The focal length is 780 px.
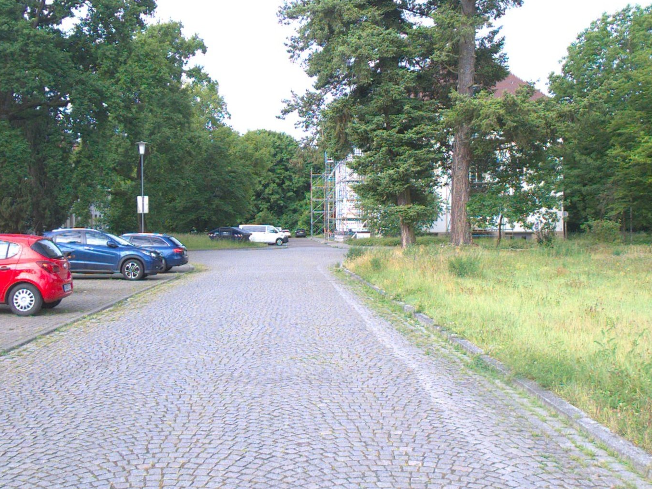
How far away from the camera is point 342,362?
353 inches

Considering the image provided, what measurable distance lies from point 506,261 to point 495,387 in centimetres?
1700

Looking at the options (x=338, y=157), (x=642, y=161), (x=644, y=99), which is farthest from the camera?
(x=642, y=161)

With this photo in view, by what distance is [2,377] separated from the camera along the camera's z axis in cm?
839

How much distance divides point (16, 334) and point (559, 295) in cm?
966

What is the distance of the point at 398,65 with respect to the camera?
36.7 m

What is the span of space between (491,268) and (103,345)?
14.4 meters

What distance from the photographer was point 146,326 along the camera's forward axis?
12241 millimetres

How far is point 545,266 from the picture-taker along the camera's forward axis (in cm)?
2188

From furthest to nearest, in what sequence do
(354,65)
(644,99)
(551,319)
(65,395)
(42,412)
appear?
(644,99) > (354,65) > (551,319) > (65,395) > (42,412)

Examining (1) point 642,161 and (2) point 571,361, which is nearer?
(2) point 571,361

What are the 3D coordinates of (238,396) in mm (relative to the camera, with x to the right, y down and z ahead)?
(-791, 1301, 6977)

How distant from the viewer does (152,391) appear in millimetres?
7153

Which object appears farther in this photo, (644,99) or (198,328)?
(644,99)

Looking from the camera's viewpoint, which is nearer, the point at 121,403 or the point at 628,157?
the point at 121,403

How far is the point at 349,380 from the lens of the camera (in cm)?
771

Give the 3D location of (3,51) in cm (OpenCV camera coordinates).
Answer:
(-1661, -946, 3930)

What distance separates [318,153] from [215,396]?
111ft

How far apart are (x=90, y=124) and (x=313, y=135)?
44.5 ft

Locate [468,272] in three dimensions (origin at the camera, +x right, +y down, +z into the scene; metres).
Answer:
(3.71, 0.70, 20.48)

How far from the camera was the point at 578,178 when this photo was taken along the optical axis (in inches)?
2360

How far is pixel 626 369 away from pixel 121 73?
135 ft

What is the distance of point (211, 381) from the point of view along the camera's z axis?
763 cm
